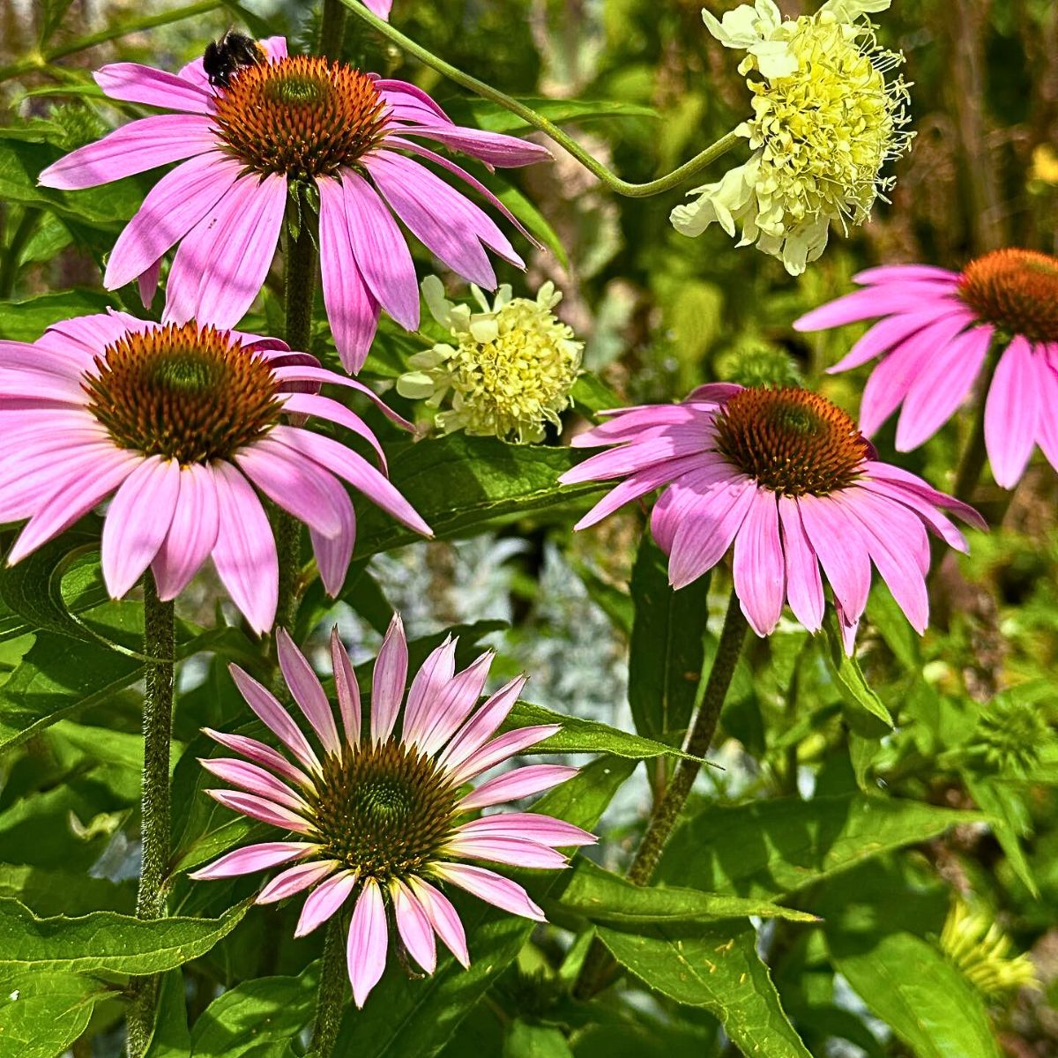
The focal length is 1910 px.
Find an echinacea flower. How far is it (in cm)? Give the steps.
Pixel: (277, 155)
Opposite edges: (48, 168), (510, 215)
Apparent size = √((510 − 48)² + (215 − 168)²) = 464 px
True size ≈ 8.9 cm
Distance from the camera = focal length × true size / apparent size = 1910 × 8.9 / 464 = 36.6 cm
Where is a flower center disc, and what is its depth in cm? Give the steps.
Pixel: (183, 392)
Opposite edges: (84, 382), (279, 406)
Apparent size = √((279 − 84)² + (406 − 382)²) = 196 px
True size ≈ 3.4 cm
Distance from the camera = focal length × true size / apparent size = 1910 × 3.4 / 196 = 33.1 cm
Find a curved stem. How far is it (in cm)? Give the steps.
Pixel: (675, 788)
Opposite edges: (586, 998), (735, 594)
Apparent size = √((735 − 586)² + (998 − 594)²) = 431 px
True size ≈ 9.4 cm
Distance from the camera = focal length × true size / apparent size = 1910 × 9.4 / 431 = 41.7 cm
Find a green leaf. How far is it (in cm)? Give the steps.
Pixel: (795, 840)
Opposite edges: (662, 862), (979, 815)
Apparent size = √((979 − 662)² + (862 − 815)²) = 320 px
True size ≈ 7.3 cm
Distance from the camera = focal length × true size / apparent size = 1910 × 7.3 / 320 = 43.6 cm
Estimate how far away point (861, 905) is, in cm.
50.4
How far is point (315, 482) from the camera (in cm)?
32.1
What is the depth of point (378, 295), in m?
0.356
